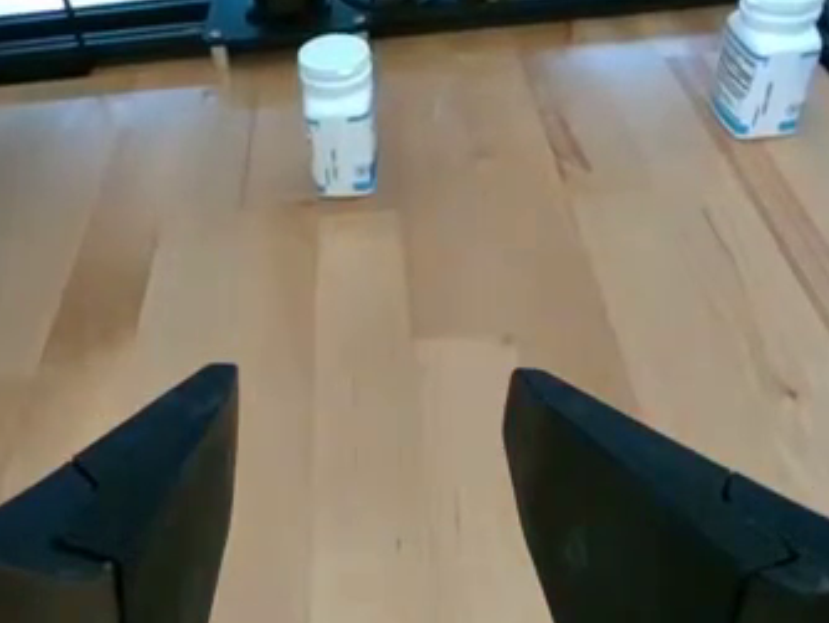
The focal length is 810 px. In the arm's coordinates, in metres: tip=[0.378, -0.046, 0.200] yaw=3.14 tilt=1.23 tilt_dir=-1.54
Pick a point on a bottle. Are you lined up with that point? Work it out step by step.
Bottle: at (770, 38)
Spot straight below the gripper: below the image
Gap right in the image ~ 0.232 m
Gap up in the image ~ 0.340 m
Image right, in the arm's axes = (cos(yaw), sin(yaw)) = (cos(3.14), sin(3.14)) = (-1.000, 0.002)
Image up, in the arm's axes = (-sin(yaw), cos(yaw)) = (-0.002, -1.000)
Move = gap right * image right + gap up * image up = 0.232 * (-1.000, 0.002) + 0.340 * (-0.002, -1.000) = (-0.233, -0.340) m
Goal = tip + move = (0.378, -0.046) + (-0.233, -0.340) = (0.145, -0.386) m
Length of the move = sqrt((-0.233)**2 + (-0.340)**2) = 0.412 m
Lined up (within 0.02 m)? 0.412 >= 0.02, so no
